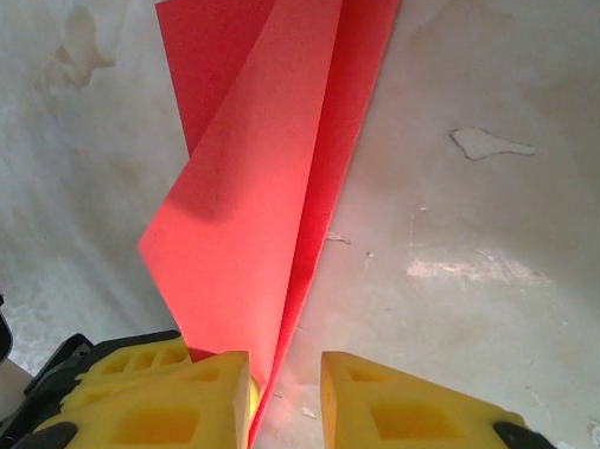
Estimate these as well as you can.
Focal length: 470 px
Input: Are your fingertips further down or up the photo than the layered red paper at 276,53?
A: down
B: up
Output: A: down
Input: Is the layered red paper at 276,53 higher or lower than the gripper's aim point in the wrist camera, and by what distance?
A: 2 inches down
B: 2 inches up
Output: B: 2 inches up
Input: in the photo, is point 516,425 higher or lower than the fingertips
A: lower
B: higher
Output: A: lower
